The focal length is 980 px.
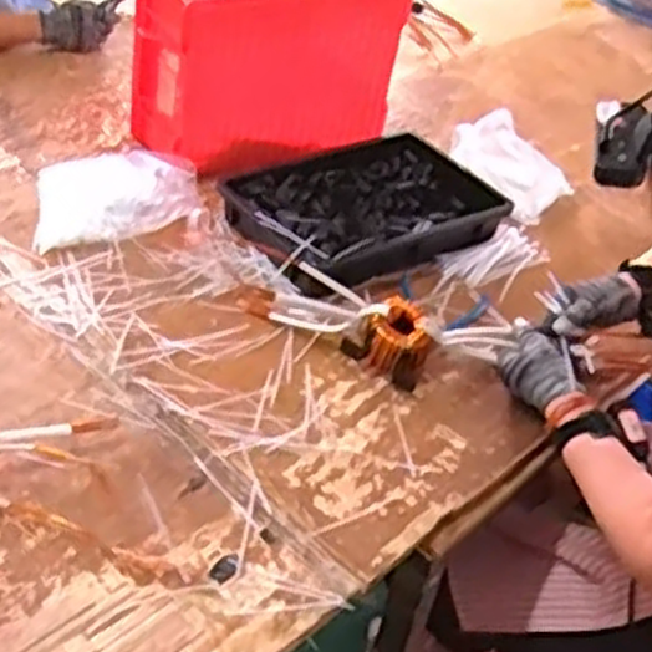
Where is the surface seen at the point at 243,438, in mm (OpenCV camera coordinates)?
(-90, 122, 1065)

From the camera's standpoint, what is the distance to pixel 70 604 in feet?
2.896

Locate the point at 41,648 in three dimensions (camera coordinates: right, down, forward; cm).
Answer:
(-24.2, 27.5, 84.4)

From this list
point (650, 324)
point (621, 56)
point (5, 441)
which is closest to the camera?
point (5, 441)

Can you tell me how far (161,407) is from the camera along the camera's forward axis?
1.086 meters

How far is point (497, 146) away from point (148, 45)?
553 millimetres

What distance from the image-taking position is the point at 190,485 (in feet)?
3.269

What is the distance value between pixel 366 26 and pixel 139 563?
2.870 ft

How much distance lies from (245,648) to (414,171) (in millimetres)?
842

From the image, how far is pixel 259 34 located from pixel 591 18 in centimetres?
125.9

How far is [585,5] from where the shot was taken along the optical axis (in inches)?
91.33

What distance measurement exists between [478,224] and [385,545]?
0.566 metres

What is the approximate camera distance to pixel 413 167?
1.501 m

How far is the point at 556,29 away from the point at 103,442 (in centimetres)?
151.2

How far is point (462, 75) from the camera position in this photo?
1.913 meters

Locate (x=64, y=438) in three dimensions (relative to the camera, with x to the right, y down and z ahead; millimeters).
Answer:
(-266, 114, 994)

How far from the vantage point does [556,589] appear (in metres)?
1.170

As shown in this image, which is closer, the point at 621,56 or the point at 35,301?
the point at 35,301

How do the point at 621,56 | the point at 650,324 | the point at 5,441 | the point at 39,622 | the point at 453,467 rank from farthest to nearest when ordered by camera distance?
1. the point at 621,56
2. the point at 650,324
3. the point at 453,467
4. the point at 5,441
5. the point at 39,622

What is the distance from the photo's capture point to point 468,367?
1.208 meters

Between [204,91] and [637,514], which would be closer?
[637,514]

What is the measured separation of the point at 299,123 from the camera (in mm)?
1464

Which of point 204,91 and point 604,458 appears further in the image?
point 204,91
